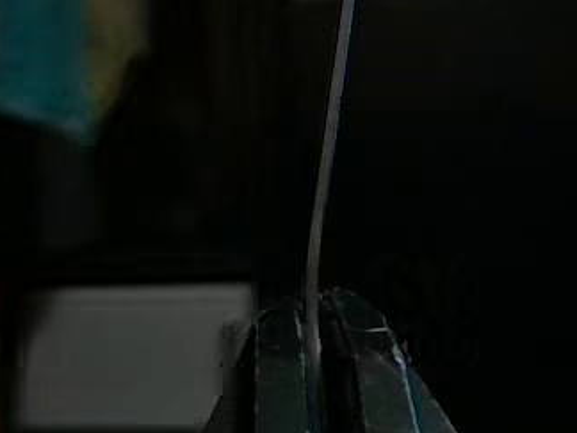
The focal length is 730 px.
Report the point-to-point distance between the point at x=275, y=355 and the point at x=266, y=424. [centimetres] Format: JSON Answer: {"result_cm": 1.3}
the depth at the point at x=275, y=355? [centimetres] Format: JSON Answer: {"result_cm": 8.9}
If you measured straight from the point at x=344, y=355 to the point at x=371, y=326 with a ruler, what would you get? [centimetres] Format: JSON Answer: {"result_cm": 0.7}
Give the depth of the point at x=344, y=355 relative to the camera. [centimetres] Format: JSON Answer: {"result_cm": 8.7}
Please determine whether the point at x=305, y=318 is closer to the camera than the point at x=266, y=424. Format: JSON Answer: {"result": false}
Guess how far the point at x=371, y=326 is from the lens. [centimetres] Format: JSON Answer: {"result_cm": 9.2}
